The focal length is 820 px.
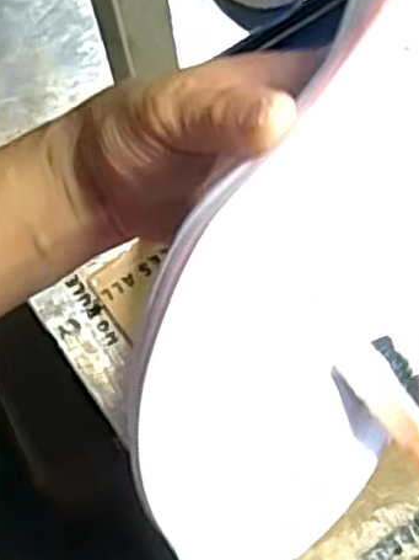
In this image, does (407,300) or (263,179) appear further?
(407,300)

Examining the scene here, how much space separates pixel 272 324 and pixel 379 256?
0.047m

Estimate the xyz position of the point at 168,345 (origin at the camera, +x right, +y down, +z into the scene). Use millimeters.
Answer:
(-13, 21, 266)

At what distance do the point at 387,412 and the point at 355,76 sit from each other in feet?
0.375

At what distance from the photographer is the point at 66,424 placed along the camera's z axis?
1.237 meters

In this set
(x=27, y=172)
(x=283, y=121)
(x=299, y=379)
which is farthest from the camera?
(x=27, y=172)

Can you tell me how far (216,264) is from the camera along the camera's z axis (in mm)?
270

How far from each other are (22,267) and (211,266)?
126 millimetres

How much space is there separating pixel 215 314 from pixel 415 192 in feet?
0.275

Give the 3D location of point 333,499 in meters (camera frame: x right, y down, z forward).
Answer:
(0.045, 0.080, 0.292)

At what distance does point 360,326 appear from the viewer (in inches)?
11.73

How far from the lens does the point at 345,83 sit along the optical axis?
264 millimetres

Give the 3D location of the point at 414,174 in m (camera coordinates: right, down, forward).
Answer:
(0.072, -0.037, 0.286)

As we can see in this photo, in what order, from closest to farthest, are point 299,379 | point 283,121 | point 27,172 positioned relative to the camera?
point 283,121 < point 299,379 < point 27,172

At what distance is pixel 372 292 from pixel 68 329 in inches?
18.15

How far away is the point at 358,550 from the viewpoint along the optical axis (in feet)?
2.014

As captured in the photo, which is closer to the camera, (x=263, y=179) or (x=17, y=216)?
(x=263, y=179)

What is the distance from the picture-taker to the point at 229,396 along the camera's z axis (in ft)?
0.919

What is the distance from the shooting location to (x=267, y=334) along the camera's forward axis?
11.28 inches

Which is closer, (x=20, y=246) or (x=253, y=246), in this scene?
(x=253, y=246)

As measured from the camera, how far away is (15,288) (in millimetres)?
373

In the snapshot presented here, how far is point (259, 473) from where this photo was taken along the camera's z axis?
0.933 feet

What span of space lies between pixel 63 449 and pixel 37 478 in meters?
0.055
